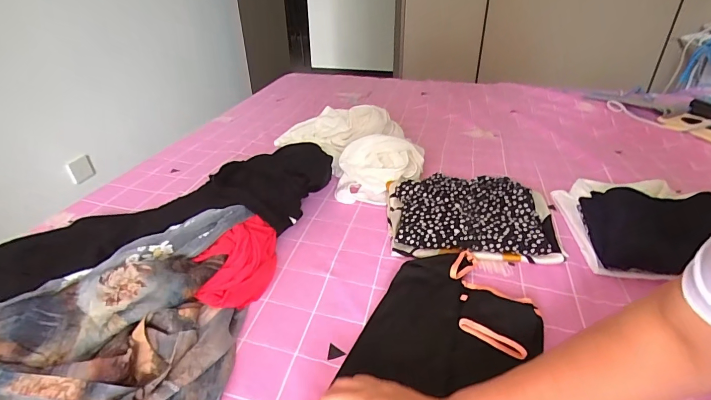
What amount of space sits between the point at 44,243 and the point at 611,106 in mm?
1675

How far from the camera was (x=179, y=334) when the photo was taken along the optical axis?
19.81 inches

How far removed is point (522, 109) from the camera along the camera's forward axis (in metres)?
1.40

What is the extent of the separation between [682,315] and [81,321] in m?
0.67

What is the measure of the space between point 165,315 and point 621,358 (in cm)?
51.7

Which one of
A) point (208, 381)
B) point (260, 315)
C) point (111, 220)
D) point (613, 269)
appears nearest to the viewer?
point (208, 381)

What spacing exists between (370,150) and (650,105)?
1121 mm

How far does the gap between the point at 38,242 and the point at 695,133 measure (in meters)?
1.68

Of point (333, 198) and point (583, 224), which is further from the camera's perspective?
point (333, 198)

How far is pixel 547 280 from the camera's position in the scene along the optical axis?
0.66 metres

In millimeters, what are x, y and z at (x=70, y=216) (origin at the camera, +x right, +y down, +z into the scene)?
(-600, 35, 809)

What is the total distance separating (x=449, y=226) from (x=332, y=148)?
1.620 ft

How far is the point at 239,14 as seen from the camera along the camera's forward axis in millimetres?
2318

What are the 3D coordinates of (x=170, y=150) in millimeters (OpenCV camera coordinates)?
(-508, -136, 1056)

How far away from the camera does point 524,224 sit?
70.0 centimetres

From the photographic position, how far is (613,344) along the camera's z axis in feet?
1.14

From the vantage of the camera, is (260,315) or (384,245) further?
(384,245)

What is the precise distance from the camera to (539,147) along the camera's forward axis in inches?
43.32

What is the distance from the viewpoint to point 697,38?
1.75 meters

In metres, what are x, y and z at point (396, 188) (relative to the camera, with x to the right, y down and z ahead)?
(0.089, -0.025, 0.825)

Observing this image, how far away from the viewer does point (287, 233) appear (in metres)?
0.74

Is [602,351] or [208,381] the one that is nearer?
[602,351]

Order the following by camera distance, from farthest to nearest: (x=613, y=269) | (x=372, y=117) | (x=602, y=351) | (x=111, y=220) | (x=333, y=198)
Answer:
(x=372, y=117) > (x=333, y=198) > (x=111, y=220) > (x=613, y=269) > (x=602, y=351)
